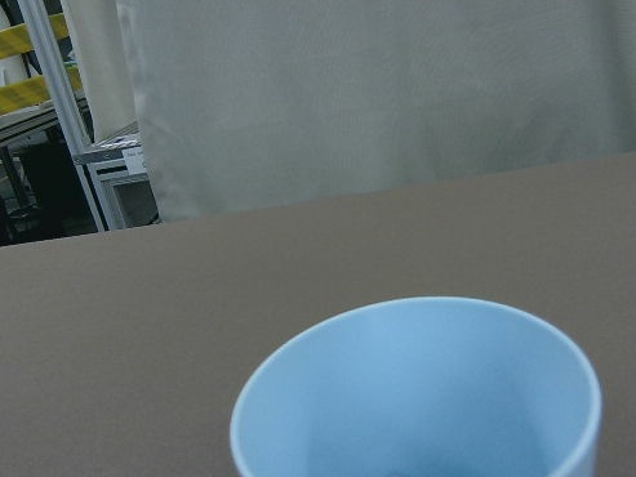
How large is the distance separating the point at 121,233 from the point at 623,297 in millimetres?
422

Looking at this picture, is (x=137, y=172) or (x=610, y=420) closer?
(x=610, y=420)

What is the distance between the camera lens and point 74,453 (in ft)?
0.891

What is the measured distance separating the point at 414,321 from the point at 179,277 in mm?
291

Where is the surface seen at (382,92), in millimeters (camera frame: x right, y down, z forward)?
(114, -259, 1052)

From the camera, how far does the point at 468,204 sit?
0.453 m

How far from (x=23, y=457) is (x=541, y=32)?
3.224 ft

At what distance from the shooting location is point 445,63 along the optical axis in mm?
1029

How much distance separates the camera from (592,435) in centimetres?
12.2

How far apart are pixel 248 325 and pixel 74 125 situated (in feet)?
3.098

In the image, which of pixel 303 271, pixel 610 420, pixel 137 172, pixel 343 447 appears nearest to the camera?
pixel 343 447

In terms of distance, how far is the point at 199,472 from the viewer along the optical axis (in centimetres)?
24.3

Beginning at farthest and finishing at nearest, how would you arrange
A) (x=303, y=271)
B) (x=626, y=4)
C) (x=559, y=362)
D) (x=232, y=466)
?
(x=626, y=4), (x=303, y=271), (x=232, y=466), (x=559, y=362)

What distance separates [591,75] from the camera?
3.272 feet

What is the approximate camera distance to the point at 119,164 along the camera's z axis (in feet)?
3.795

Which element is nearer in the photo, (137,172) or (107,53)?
(137,172)

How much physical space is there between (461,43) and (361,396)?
0.956 metres

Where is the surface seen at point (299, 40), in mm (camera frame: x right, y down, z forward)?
(-31, -343, 1039)

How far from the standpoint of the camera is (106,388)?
31.6 centimetres

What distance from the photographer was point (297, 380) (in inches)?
6.30

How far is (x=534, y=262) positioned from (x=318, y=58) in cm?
78.3

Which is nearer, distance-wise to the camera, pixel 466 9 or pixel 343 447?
pixel 343 447

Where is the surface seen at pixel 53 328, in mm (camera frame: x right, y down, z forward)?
(-170, 58, 397)
